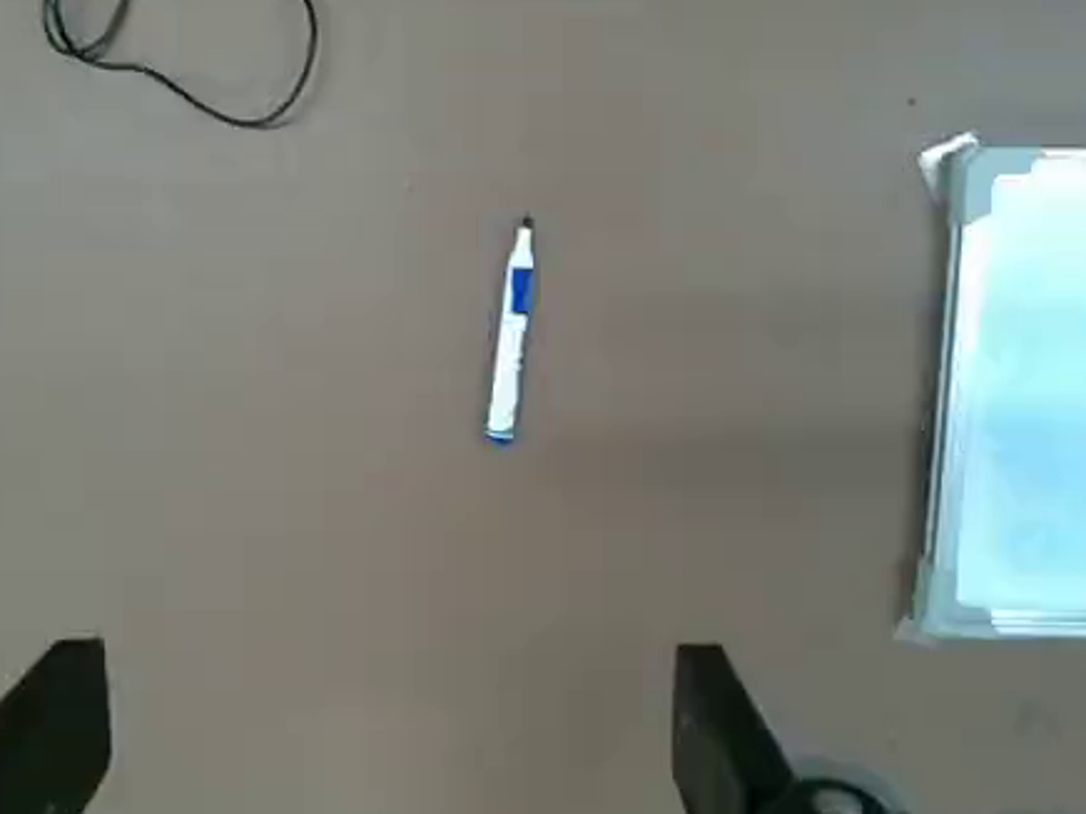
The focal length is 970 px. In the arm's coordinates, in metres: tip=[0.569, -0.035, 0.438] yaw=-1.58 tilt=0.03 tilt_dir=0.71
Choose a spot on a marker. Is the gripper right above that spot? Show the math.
Marker: at (511, 337)
Where the gripper would land: (458, 350)
Error right in the image ≈ 0.033 m
Error up in the image ≈ 0.009 m
Image right, in the arm's axes = (cos(yaw), sin(yaw)) = (cos(-1.58), sin(-1.58)) = (-0.009, -1.000)
Image up, in the arm's axes = (-sin(yaw), cos(yaw)) = (1.000, -0.009)
Move = error right × image right + error up × image up = 0.033 × (-0.009, -1.000) + 0.009 × (1.000, -0.009) = (0.009, -0.033) m
Goal = tip + move = (0.569, -0.035) + (0.009, -0.033) = (0.578, -0.068) m
Distance to move = √(0.009² + (-0.033)²) = 0.034 m
Lined up (within 0.02 m)? 0.034 ≥ 0.02, so no
